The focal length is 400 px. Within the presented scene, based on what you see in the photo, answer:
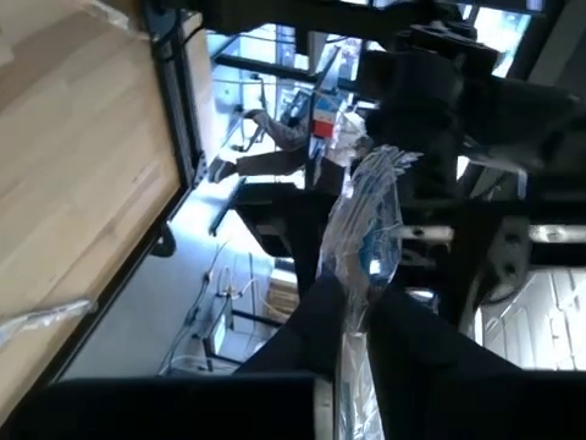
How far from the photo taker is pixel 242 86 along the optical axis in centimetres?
318.1

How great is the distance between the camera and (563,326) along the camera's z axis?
10.394ft

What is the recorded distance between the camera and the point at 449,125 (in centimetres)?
21.7

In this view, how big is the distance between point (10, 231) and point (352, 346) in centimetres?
48.4

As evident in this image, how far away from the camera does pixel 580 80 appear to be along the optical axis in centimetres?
286.9

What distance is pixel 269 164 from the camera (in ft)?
10.593

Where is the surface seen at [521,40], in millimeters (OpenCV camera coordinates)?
(1728, -1352, 2844)

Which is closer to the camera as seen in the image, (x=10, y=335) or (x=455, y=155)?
(x=455, y=155)

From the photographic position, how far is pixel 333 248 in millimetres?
98

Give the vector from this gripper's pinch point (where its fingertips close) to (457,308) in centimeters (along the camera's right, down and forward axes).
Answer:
(4.8, 1.7, 4.5)

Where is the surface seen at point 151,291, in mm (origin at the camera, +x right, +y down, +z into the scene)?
(-917, 467, 2641)

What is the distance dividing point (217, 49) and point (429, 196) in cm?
278.5

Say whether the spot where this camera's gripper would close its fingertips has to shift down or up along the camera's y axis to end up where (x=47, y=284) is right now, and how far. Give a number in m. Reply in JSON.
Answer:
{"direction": "down", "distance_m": 0.064}

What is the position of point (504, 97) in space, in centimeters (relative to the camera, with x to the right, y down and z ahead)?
(13.1, -7.6, 23.5)

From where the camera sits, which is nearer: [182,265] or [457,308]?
[457,308]

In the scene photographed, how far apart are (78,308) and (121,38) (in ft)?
1.249

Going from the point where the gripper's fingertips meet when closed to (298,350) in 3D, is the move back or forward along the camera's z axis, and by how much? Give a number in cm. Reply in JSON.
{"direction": "back", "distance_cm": 4.4}

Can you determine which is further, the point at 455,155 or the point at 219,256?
the point at 219,256

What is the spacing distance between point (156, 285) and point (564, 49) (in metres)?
3.392

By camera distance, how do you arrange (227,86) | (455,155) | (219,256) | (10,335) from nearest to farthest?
(455,155) < (10,335) < (227,86) < (219,256)

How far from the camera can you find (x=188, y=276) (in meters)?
3.149

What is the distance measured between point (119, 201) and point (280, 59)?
2935 mm

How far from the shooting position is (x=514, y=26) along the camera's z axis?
110.38 inches

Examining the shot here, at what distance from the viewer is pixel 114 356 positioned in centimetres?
237.9

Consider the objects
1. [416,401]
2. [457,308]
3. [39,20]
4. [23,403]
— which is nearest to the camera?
[416,401]

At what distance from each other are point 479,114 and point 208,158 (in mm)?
717

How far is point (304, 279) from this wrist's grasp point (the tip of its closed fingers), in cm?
7.9
